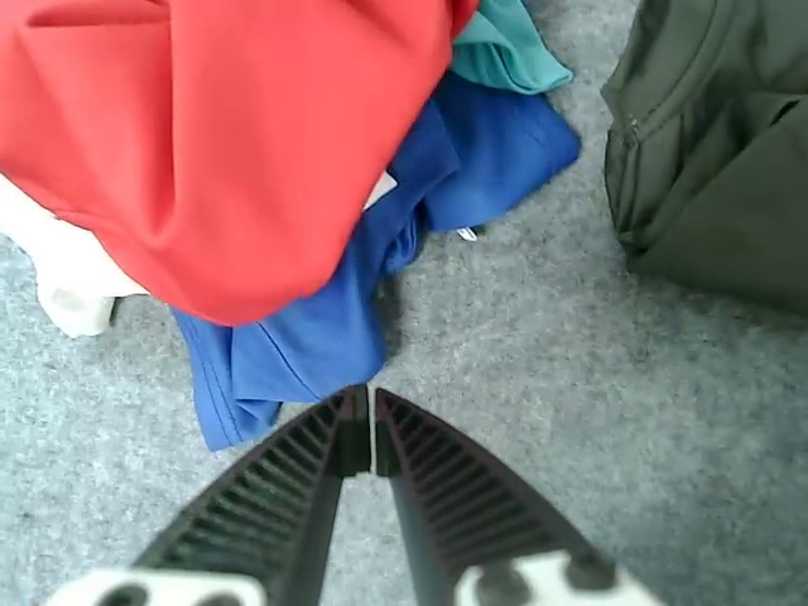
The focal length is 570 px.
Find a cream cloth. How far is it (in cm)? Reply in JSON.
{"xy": [63, 285], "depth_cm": 27.9}
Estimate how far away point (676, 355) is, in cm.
23.7
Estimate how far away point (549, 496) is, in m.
0.244
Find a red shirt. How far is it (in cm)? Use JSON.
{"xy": [215, 139], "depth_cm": 14.7}
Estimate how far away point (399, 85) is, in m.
0.151
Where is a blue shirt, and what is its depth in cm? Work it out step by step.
Location: (379, 239)
Opposite edges: (196, 408), (550, 105)
Apparent span = sqrt((550 - 196)**2 + (408 - 105)**2) = 466 px
True span ~ 21.6 cm
Depth = focal length * true span / apparent span = 570 * 21.6 / 466 = 26.4 cm
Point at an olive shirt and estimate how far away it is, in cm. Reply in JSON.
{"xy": [720, 139], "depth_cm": 22.3}
